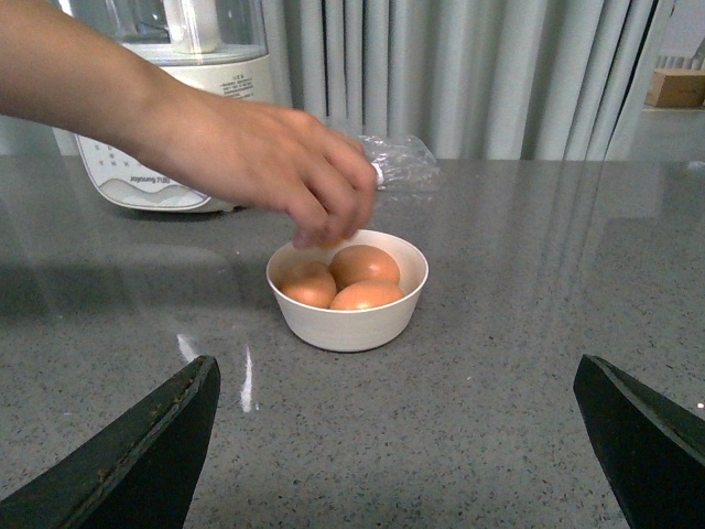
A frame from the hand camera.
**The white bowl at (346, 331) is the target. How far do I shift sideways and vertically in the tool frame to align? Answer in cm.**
Left 1.4 cm, down 11.0 cm.

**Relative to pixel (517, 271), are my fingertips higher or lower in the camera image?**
Lower.

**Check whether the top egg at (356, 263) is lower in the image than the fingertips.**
No.

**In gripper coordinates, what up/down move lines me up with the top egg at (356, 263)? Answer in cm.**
Down 9.9 cm.

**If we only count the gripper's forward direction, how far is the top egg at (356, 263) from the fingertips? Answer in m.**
0.225 m.

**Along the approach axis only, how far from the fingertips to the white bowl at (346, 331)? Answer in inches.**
6.1 in.

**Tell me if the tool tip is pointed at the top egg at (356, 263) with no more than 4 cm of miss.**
No.

